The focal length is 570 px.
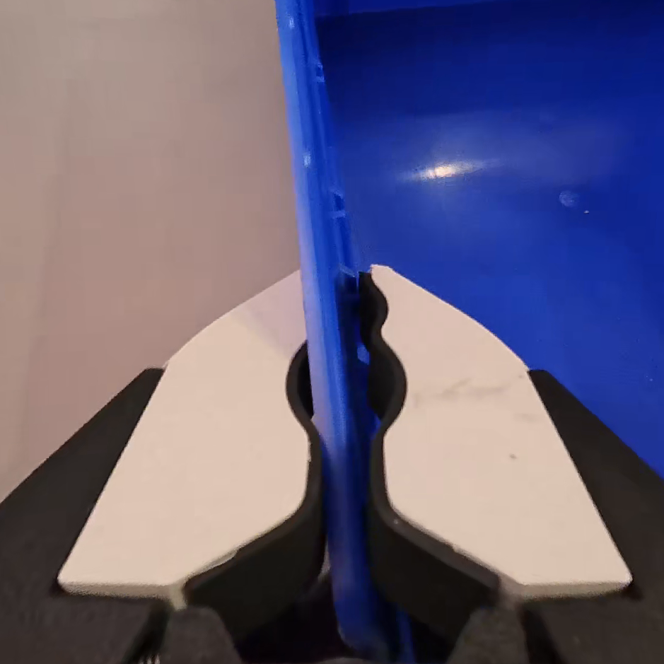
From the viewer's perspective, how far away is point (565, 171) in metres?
0.235

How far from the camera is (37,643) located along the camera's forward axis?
0.195ft

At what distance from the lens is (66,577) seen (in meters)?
0.065

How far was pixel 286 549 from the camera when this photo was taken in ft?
0.228

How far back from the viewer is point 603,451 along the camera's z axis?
0.257 ft

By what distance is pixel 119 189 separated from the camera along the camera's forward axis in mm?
244

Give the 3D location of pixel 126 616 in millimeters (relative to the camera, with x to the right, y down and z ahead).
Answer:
(-22, 30, 62)

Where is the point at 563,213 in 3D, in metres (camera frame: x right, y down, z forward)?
(0.094, -0.048, 0.226)

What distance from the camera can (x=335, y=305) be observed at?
113 millimetres

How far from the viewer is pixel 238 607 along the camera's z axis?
7.0cm

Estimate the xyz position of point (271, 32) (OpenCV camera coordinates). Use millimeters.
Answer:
(-30, -152, 285)

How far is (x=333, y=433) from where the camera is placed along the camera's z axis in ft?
0.308
